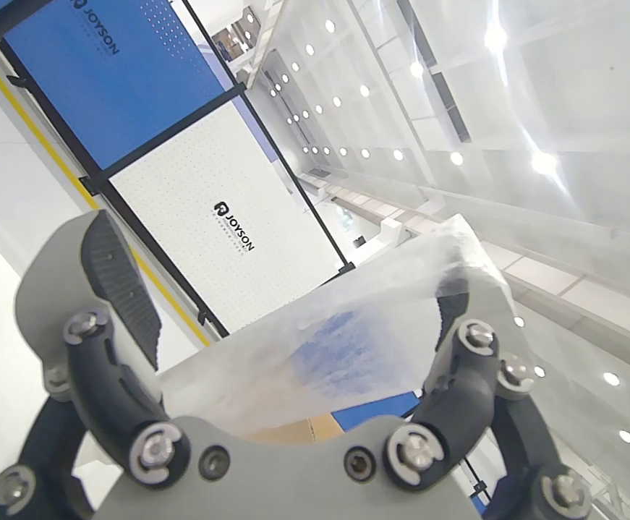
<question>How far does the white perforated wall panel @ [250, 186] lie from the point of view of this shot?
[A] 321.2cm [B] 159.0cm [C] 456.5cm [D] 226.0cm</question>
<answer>D</answer>
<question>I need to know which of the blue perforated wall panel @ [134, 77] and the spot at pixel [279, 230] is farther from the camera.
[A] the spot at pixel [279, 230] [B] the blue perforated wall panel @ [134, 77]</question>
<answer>A</answer>
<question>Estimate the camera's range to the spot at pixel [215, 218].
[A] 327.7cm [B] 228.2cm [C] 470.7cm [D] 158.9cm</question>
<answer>B</answer>
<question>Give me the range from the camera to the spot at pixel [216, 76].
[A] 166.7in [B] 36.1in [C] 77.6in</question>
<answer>C</answer>
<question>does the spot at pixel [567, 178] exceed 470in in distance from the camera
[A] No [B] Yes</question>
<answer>A</answer>
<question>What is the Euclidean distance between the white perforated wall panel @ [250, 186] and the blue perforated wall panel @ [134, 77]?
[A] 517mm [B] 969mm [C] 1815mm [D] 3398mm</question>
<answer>B</answer>
